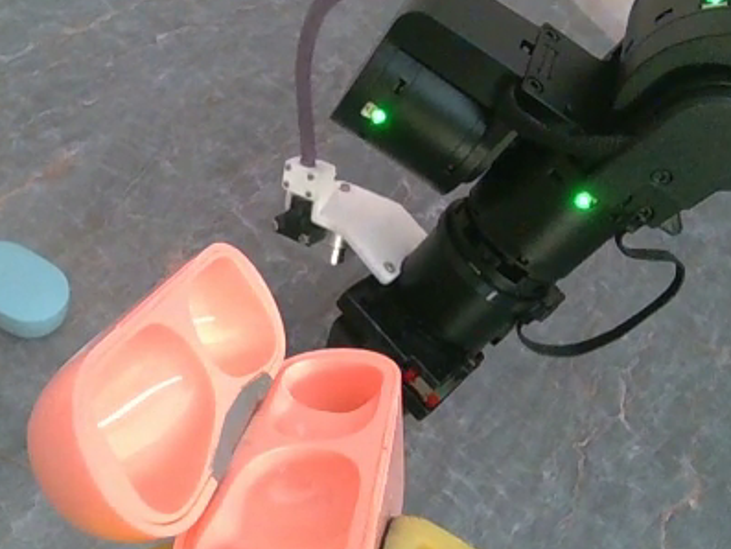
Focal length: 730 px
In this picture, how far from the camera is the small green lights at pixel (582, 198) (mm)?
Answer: 287 mm
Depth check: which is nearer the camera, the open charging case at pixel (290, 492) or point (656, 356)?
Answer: The open charging case at pixel (290, 492)
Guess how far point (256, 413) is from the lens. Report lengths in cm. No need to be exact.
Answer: 10 cm
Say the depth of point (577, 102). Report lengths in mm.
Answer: 279 mm
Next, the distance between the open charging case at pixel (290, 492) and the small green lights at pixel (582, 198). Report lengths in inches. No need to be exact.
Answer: 9 in
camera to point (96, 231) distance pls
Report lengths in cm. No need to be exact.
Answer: 43 cm
